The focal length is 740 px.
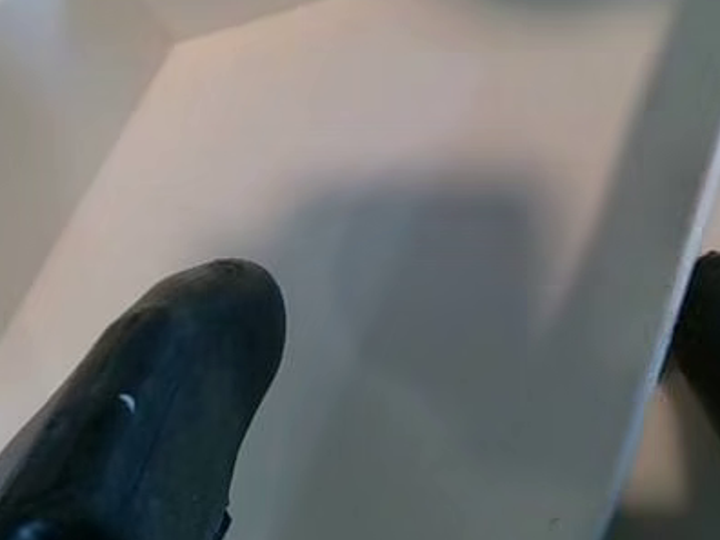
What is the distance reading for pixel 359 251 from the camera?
0.129 m

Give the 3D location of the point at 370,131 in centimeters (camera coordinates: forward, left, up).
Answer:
(14.0, -0.2, 2.6)

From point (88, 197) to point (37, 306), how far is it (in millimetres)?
26

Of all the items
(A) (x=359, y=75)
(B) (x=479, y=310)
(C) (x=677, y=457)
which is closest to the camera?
(C) (x=677, y=457)

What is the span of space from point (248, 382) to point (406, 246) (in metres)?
0.043

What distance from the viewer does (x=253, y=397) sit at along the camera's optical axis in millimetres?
94

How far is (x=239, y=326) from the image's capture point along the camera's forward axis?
0.088 meters

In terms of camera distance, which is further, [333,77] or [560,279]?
[333,77]

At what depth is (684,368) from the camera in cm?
8.7

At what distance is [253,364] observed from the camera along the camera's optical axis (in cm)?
9.2

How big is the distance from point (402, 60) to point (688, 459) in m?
0.092

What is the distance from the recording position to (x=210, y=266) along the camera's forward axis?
0.346ft

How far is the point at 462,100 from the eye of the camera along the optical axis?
0.432ft

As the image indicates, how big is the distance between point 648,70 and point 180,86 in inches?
4.05

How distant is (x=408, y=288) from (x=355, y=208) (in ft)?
0.071

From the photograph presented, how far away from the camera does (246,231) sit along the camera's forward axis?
151 mm

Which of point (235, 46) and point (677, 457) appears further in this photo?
point (235, 46)

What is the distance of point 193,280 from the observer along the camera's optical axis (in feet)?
0.318

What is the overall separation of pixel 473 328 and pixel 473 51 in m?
0.056

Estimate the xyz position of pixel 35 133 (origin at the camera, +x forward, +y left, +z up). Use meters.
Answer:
(0.158, 0.067, 0.028)

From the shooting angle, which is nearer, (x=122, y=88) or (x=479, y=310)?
(x=479, y=310)

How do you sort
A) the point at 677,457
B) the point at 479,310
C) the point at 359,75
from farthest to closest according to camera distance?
the point at 359,75
the point at 479,310
the point at 677,457

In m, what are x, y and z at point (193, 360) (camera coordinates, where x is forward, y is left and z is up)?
(0.073, 0.016, -0.009)
